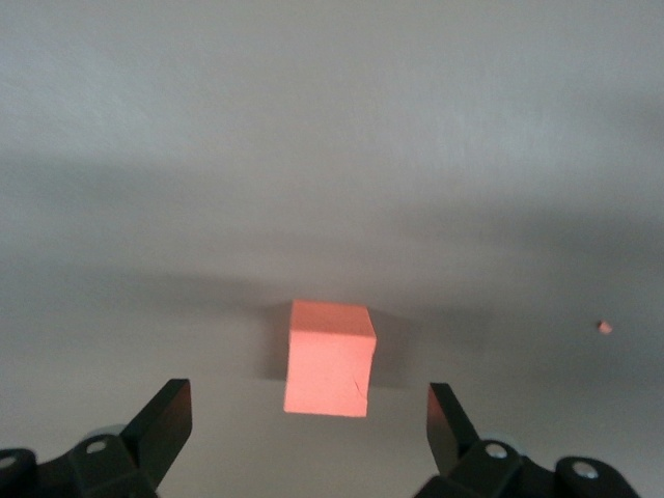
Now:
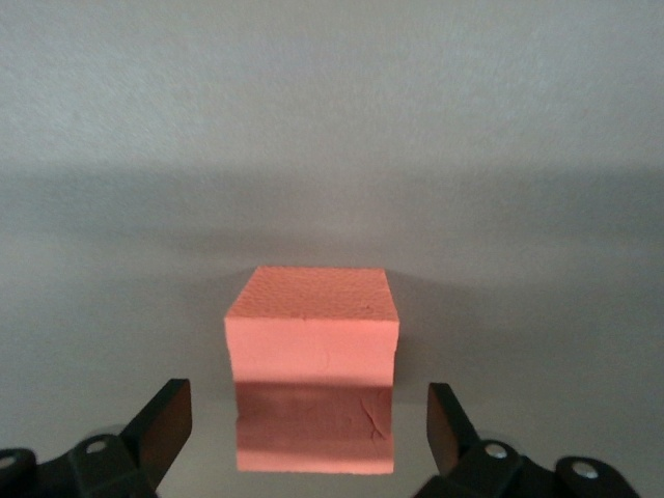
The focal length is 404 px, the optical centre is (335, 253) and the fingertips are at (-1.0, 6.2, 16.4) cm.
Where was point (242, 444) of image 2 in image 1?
[286, 397]
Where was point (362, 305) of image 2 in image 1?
[357, 328]
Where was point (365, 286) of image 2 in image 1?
[357, 317]
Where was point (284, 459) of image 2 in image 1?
[308, 406]
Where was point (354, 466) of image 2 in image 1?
[346, 412]
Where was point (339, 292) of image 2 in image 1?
[344, 320]
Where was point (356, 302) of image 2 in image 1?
[353, 326]
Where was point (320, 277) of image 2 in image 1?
[332, 311]
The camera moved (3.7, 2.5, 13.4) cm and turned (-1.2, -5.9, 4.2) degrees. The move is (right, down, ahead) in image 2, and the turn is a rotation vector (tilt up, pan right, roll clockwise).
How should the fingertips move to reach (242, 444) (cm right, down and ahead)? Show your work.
In image 1: (286, 397)
Lens distortion: small
With the camera's turn undone = (286, 397) rotated by (1.2, 5.9, -4.2) degrees = (338, 388)
Parallax in x = 338 - 242 = 96 px
Pixels from centre = 338 - 335 = 3 px
Depth = (focal length * move right - pixels from centre * move ahead) / parallax = (404 * 3.7 - 3 * 13.4) / 96 = (1494.8 - 40.2) / 96 = 1454.6 / 96 = 15.2 cm
Right of the camera = (x - centre x) * depth / focal length = (242 - 335) * 15.2 / 404 = -3.5 cm
Down from the camera = (y - centre y) * depth / focal length = (444 - 253) * 15.2 / 404 = 7.2 cm
From the fingertips = (right, down, depth) - fingertips = (-3.5, 7.2, 15.2) - (-1.0, 6.2, 16.4) = (-2.5, 1.0, -1.2) cm
Between the fingers? maybe
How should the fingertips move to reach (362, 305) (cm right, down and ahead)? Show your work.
In image 1: (357, 328)
Lens distortion: small
With the camera's turn undone = (357, 328) rotated by (1.2, 5.9, -4.2) degrees = (404, 317)
Parallax in x = 404 - 362 = 42 px
Pixels from centre = 404 - 335 = 69 px
Depth = (focal length * move right - pixels from centre * move ahead) / parallax = (404 * 3.7 - 69 * 13.4) / 42 = (1494.8 - 924.6) / 42 = 570.2 / 42 = 13.6 cm
Right of the camera = (x - centre x) * depth / focal length = (362 - 335) * 13.6 / 404 = 0.9 cm
Down from the camera = (y - centre y) * depth / focal length = (305 - 253) * 13.6 / 404 = 1.8 cm
From the fingertips = (right, down, depth) - fingertips = (0.9, 1.8, 13.6) - (-1.0, 6.2, 16.4) = (1.9, -4.4, -2.8) cm
Between the fingers? no
